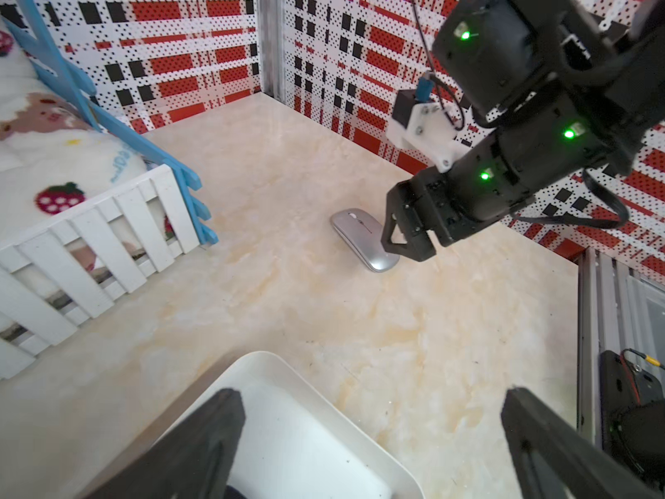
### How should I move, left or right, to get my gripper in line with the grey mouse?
Left

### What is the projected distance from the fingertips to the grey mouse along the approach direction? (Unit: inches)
About 11.5 in

